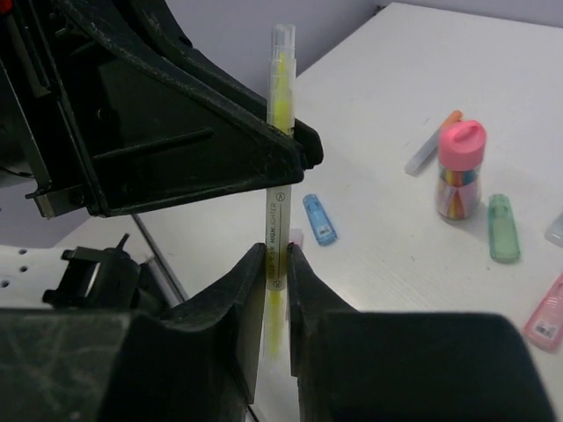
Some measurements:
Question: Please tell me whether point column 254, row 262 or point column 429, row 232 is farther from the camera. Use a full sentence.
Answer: Between point column 429, row 232 and point column 254, row 262, the one that lies farther from the camera is point column 429, row 232.

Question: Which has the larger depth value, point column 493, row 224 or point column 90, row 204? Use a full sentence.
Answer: Out of point column 493, row 224 and point column 90, row 204, the one further from the camera is point column 493, row 224.

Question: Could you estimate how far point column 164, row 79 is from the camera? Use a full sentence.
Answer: From the viewpoint of this photo, point column 164, row 79 is 0.117 metres away.

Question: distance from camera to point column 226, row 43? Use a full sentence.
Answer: The distance between the lens and point column 226, row 43 is 0.636 metres.

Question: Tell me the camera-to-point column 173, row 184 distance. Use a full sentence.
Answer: The range from the camera to point column 173, row 184 is 0.134 metres.

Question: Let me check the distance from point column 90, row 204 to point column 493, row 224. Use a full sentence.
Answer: The actual distance between point column 90, row 204 and point column 493, row 224 is close to 0.394 metres.

